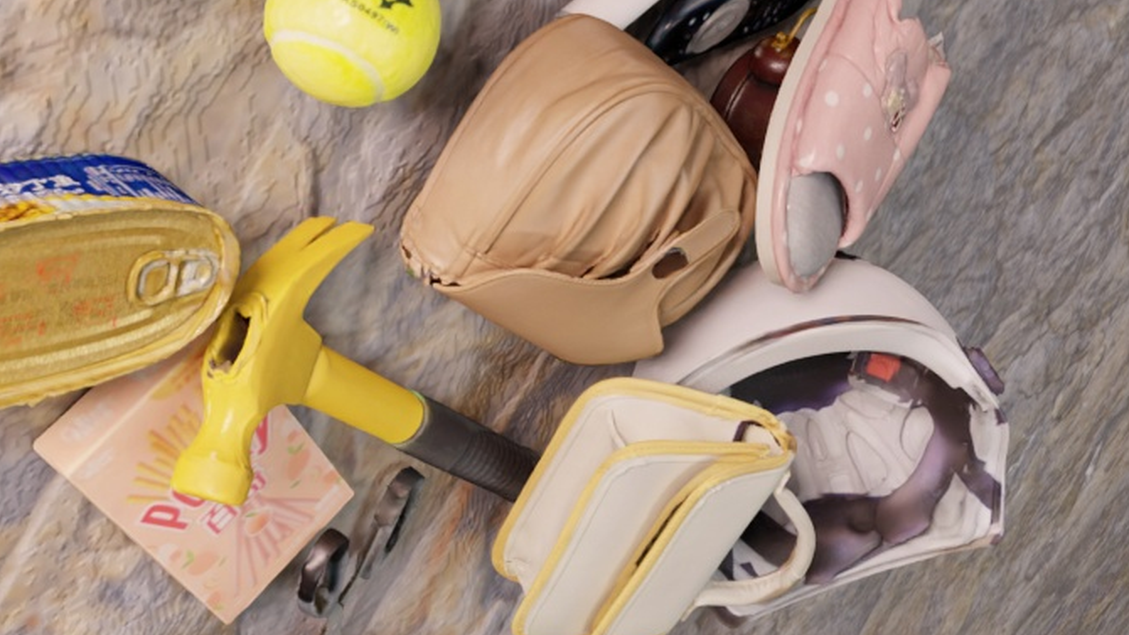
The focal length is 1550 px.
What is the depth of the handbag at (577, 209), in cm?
73.1
